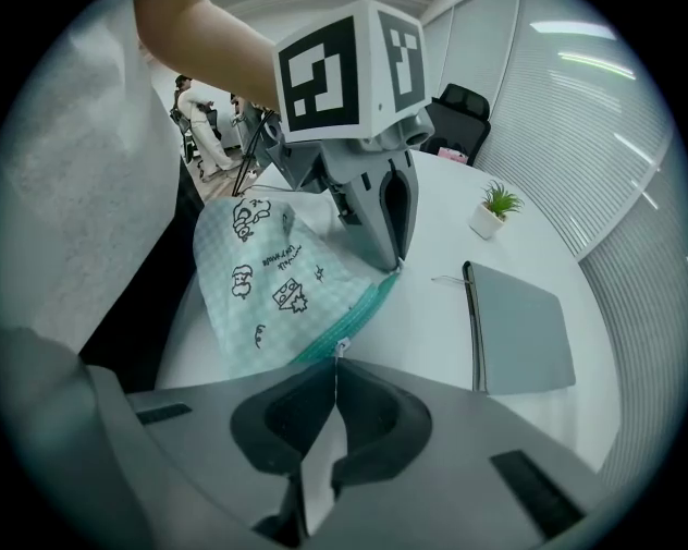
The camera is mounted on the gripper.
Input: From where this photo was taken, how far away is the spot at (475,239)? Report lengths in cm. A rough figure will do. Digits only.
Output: 22
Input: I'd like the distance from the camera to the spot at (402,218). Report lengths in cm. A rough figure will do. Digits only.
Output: 15
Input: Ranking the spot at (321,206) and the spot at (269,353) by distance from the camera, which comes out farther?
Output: spot at (321,206)
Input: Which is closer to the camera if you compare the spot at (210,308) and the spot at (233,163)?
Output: spot at (210,308)
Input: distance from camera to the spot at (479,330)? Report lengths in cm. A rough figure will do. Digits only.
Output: 13
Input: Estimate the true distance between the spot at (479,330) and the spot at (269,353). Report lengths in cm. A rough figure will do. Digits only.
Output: 19
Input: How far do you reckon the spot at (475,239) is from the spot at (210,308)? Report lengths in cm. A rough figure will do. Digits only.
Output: 35
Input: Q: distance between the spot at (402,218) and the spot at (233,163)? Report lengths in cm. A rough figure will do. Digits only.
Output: 309
